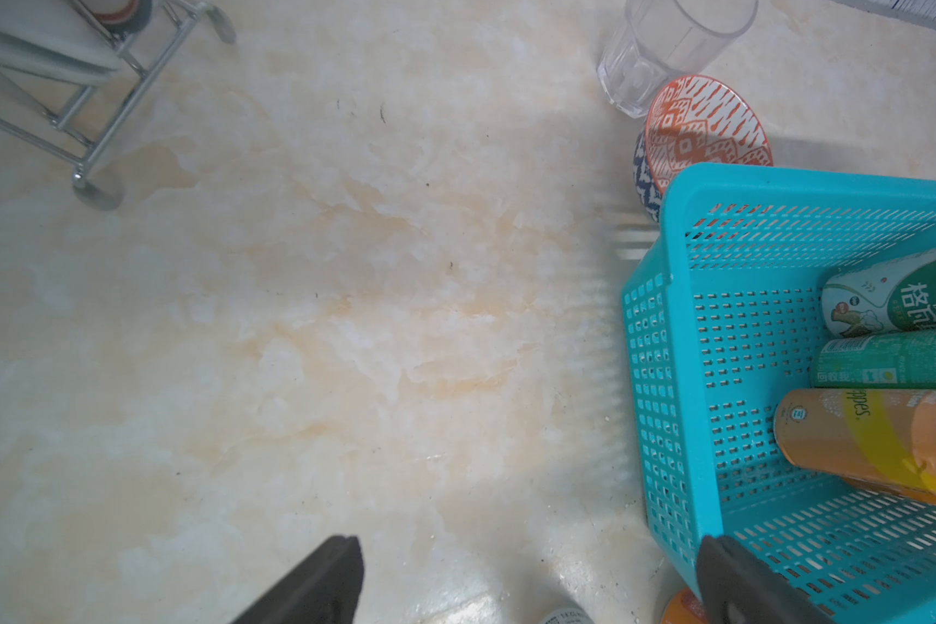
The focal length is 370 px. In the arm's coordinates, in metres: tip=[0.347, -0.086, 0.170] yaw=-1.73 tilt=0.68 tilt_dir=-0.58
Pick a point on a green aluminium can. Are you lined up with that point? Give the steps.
Green aluminium can: pixel (875, 297)
Going straight down, the gripper lands at: (443, 450)
Offset right in the image ≈ 0.345 m
Offset up in the image ≈ 0.108 m
Image right, in the arm's axes = (cos(yaw), sin(yaw)) = (cos(-1.73), sin(-1.73)) = (-0.159, -0.987)
Image up, in the arm's axes = (-sin(yaw), cos(yaw)) = (0.987, -0.159)
Move = offset right × image right + offset up × image up = 0.345 × (-0.159, -0.987) + 0.108 × (0.987, -0.159) = (0.052, -0.358) m
Goal = tip + move = (0.347, -0.086) + (0.052, -0.358) = (0.399, -0.444) m
Distance to move = √(0.052² + (-0.358)²) = 0.362 m
Lined up (within 0.02 m)? 0.362 ≥ 0.02, so no
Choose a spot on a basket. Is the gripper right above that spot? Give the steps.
Basket: pixel (889, 561)
Going straight down, the gripper lands at: (443, 450)
Offset right in the image ≈ 0.302 m
Offset up in the image ≈ -0.074 m
Image right, in the arm's axes = (cos(yaw), sin(yaw)) = (cos(-1.73), sin(-1.73)) = (-0.159, -0.987)
Image up, in the arm's axes = (-sin(yaw), cos(yaw)) = (0.987, -0.159)
Move = offset right × image right + offset up × image up = 0.302 × (-0.159, -0.987) + (-0.074) × (0.987, -0.159) = (-0.121, -0.286) m
Goal = tip + move = (0.347, -0.086) + (-0.121, -0.286) = (0.226, -0.372) m
Distance to move = √((-0.121)² + (-0.286)²) = 0.311 m
Lined up (within 0.02 m)? 0.311 ≥ 0.02, so no
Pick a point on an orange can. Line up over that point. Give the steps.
Orange can: pixel (922, 440)
Going straight down, the gripper lands at: (443, 450)
Offset right in the image ≈ 0.277 m
Offset up in the image ≈ 0.008 m
Image right, in the arm's axes = (cos(yaw), sin(yaw)) = (cos(-1.73), sin(-1.73)) = (-0.159, -0.987)
Image up, in the arm's axes = (-sin(yaw), cos(yaw)) = (0.987, -0.159)
Move = offset right × image right + offset up × image up = 0.277 × (-0.159, -0.987) + 0.008 × (0.987, -0.159) = (-0.036, -0.275) m
Goal = tip + move = (0.347, -0.086) + (-0.036, -0.275) = (0.311, -0.361) m
Distance to move = √((-0.036)² + (-0.275)²) = 0.277 m
Lined up before moving (within 0.02 m)? 0.277 ≥ 0.02, so no
